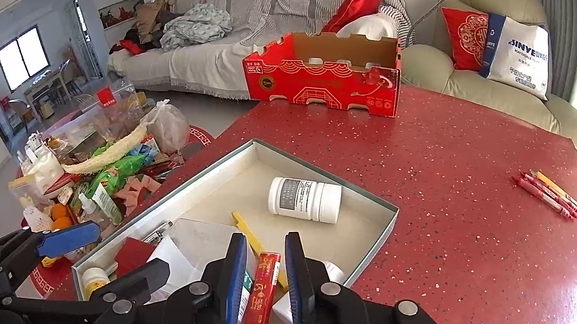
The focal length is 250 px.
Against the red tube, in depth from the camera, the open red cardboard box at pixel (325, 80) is farther.
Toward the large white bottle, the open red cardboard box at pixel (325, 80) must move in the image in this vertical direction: down.
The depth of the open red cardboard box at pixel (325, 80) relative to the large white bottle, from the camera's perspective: farther.
